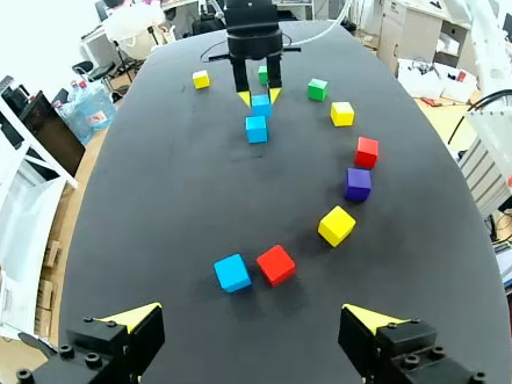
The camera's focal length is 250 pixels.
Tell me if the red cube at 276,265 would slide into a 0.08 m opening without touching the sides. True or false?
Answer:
true
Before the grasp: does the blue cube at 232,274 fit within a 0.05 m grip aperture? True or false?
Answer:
true
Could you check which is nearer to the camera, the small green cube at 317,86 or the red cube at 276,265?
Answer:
red cube
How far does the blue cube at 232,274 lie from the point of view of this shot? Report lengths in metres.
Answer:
0.253
